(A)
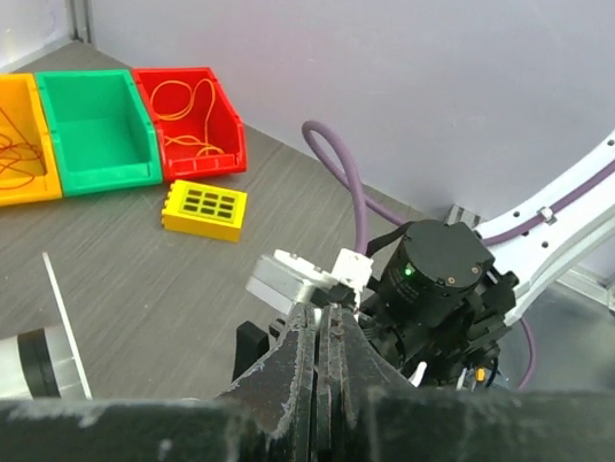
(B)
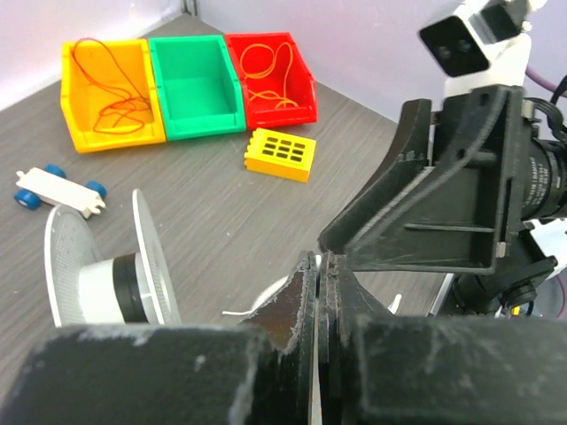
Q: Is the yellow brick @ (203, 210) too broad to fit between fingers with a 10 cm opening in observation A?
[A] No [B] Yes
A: [A] No
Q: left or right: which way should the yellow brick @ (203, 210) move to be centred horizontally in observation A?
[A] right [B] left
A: [A] right
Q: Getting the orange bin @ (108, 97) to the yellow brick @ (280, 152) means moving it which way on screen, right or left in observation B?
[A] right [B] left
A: [A] right
